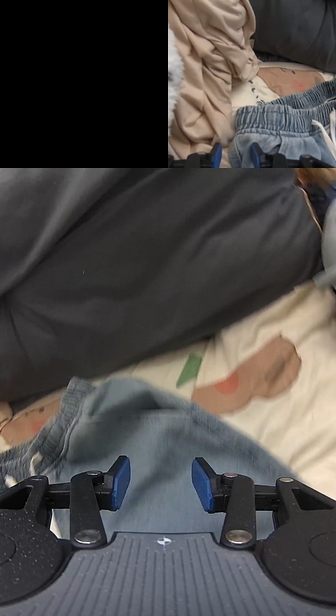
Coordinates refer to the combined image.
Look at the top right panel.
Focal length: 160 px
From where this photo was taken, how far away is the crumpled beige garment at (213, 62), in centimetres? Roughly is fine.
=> 17 centimetres
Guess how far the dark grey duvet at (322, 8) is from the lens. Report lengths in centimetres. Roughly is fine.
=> 28 centimetres
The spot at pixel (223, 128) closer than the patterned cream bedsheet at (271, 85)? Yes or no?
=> yes
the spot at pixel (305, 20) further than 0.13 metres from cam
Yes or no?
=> yes
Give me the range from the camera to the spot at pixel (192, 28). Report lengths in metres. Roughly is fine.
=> 0.15 metres
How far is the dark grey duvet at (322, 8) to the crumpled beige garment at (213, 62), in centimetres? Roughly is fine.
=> 26 centimetres
